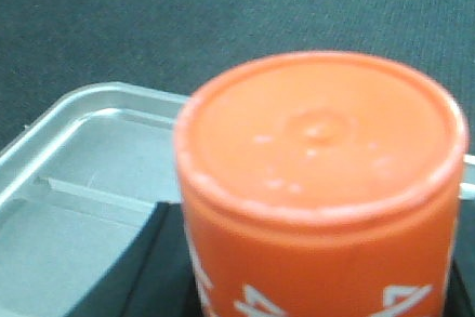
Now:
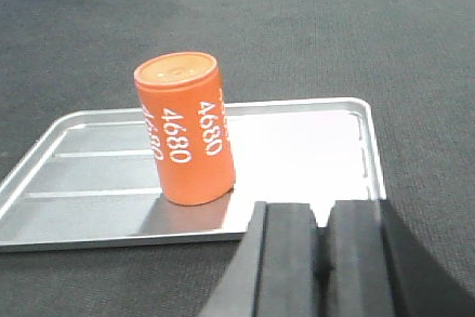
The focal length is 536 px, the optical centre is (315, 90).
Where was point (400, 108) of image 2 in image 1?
out of view
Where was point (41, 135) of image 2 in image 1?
[39, 114]
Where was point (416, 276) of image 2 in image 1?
on the gripper
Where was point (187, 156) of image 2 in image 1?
out of view
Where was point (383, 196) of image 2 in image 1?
out of view
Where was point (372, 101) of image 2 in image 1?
out of view
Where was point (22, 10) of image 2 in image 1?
out of view
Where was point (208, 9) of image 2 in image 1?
out of view
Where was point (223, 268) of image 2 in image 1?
out of view
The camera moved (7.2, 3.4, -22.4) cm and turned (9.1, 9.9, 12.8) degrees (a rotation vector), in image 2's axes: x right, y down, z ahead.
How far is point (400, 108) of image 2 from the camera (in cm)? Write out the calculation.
Match in image 1: out of view, so can't triangulate
Depth ≈ 41.5 cm
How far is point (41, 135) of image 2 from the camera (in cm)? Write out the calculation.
Match in image 1: (39, 114)
Lens distortion: small
Corrected for the turn = (39, 114) rotated by (-9.1, -9.9, -12.8) degrees = (-77, 290)
Shift in y = 290 − 135 = 155 px
Pixels from centre = 290 − 90 = 200 px
Depth = (focal length × move down − pixels from centre × move ahead) ÷ shift = (536 × 3.4 − 200 × (-22.4)) ÷ 155 = (1822.4 − (-4480)) ÷ 155 = 6302.4 ÷ 155 = 40.7 cm
